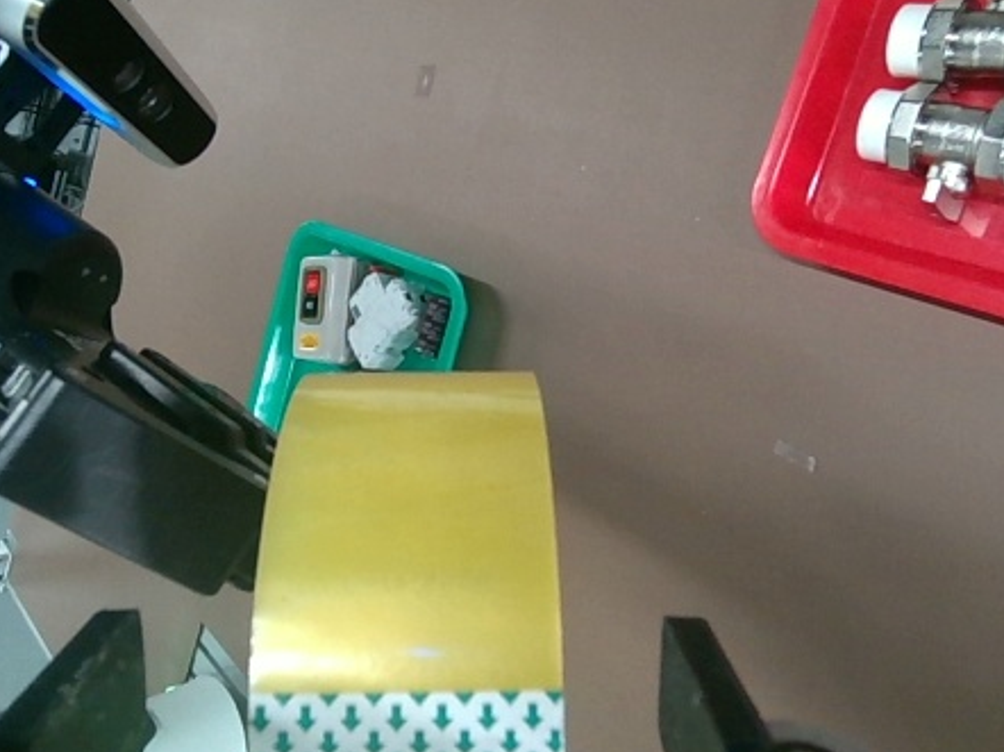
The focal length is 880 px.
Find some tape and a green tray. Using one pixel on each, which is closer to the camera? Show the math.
Tape: pixel (405, 623), depth ≈ 16.6 cm
Green tray: pixel (278, 369), depth ≈ 91.6 cm
Compare the depths: 16.6 < 91.6
Answer: tape
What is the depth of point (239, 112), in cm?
106.8
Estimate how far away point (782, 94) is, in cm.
58.3
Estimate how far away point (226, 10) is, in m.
1.119
